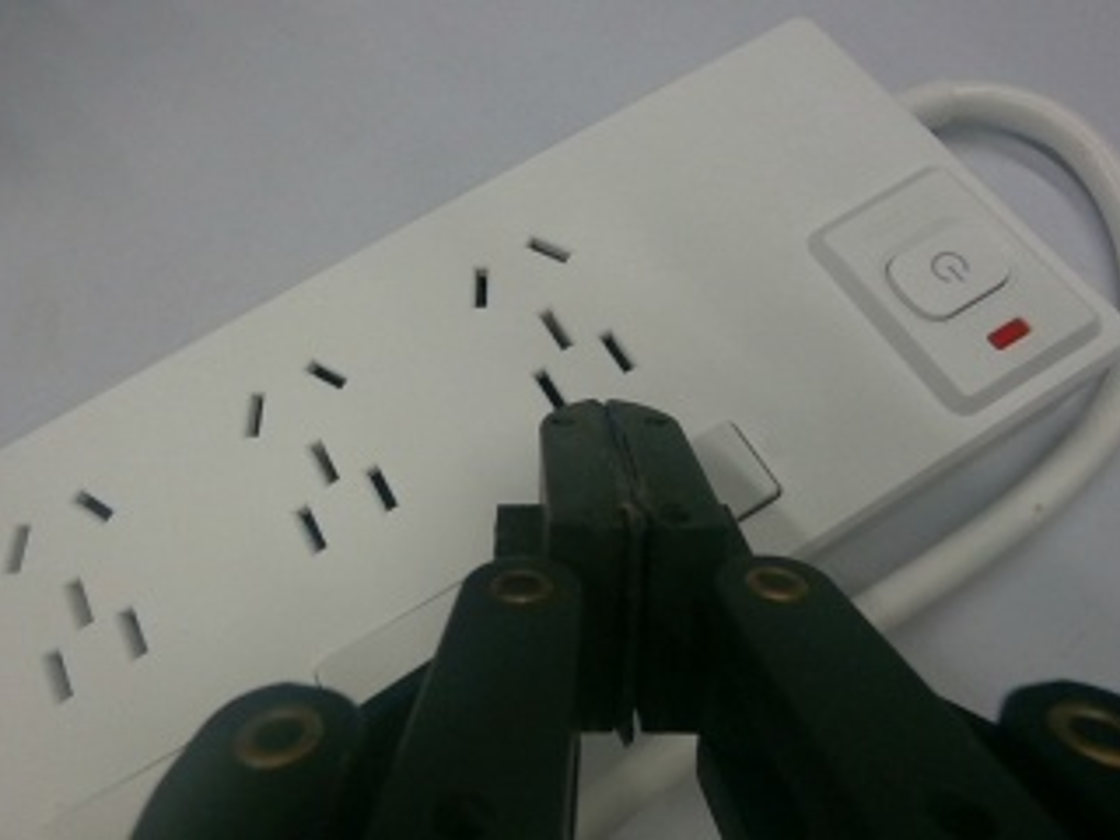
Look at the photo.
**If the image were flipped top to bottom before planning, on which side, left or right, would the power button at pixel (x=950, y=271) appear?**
right

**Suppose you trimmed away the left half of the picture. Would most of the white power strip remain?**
yes

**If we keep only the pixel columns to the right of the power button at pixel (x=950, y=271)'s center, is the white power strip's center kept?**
no

